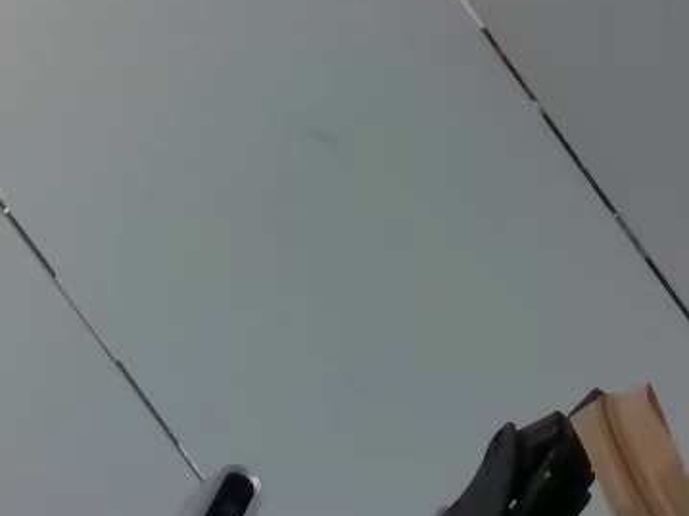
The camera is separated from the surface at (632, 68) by 881 mm.
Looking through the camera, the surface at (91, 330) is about 898 mm away.
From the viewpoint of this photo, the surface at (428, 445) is 938 mm away.
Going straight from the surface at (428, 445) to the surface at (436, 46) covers 327 mm.
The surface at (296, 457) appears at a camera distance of 918 mm.
